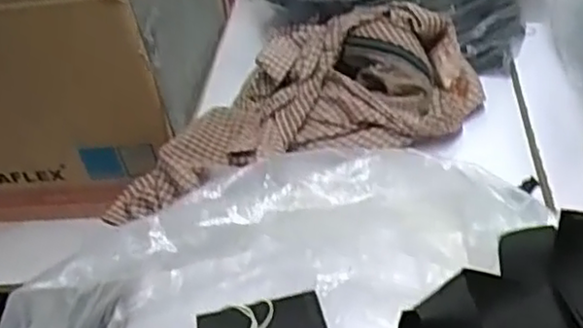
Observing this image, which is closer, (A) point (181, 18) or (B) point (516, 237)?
(B) point (516, 237)

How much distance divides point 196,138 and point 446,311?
15.59 inches

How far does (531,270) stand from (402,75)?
1.039ft

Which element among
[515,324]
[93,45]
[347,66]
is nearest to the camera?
[515,324]

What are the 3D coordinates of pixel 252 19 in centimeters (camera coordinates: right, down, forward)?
(-6.0, -22.3, 111.0)

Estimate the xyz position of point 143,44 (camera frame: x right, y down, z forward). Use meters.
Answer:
(-0.149, -0.121, 0.732)

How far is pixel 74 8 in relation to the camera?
70.1 cm

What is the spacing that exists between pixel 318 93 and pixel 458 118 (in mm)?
155

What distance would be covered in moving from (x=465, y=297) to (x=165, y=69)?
1.553 feet

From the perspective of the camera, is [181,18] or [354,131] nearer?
[354,131]

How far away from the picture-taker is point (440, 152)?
746 mm

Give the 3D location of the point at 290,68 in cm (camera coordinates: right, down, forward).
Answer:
(-0.1, -11.3, 84.3)

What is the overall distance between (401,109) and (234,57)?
34.0 centimetres

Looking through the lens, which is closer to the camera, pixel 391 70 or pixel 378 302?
pixel 378 302

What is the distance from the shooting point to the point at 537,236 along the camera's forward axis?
490 mm

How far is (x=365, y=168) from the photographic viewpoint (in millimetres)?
548

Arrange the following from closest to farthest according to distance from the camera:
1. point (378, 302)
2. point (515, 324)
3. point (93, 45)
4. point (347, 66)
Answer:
point (515, 324) → point (378, 302) → point (93, 45) → point (347, 66)

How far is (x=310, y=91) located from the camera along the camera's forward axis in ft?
2.574

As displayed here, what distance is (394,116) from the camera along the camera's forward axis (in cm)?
72.9

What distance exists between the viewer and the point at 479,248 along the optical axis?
0.492 meters

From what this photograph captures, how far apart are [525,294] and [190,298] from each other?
0.286 metres

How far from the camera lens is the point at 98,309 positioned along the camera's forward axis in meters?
0.576

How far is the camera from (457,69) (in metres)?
0.792
